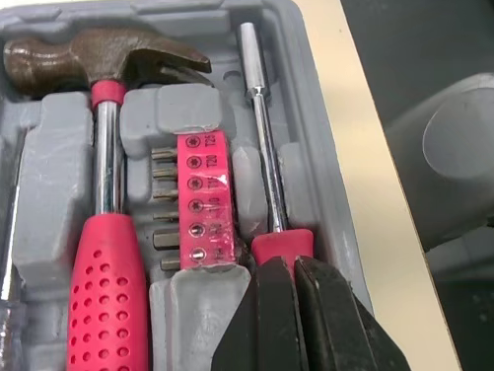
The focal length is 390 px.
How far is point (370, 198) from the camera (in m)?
0.14
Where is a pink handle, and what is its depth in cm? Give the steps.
Pixel: (108, 365)
Endpoints: (68, 340), (147, 340)
Size in the image = 147 - 68 = 79 px
Physical size: about 2.1 cm
Distance = focal length * physical size / size in the image = 390 * 2.1 / 79 = 10.4 cm
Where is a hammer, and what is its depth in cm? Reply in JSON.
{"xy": [104, 59], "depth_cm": 13.4}
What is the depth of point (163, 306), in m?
0.11
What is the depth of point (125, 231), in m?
0.11
